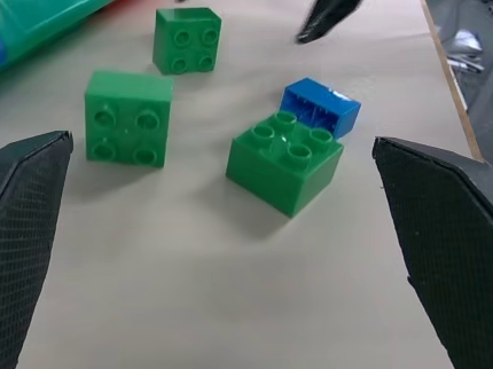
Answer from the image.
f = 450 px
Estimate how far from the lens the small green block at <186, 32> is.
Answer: 9.5 in
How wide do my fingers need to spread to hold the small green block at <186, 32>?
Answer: 1.4 in
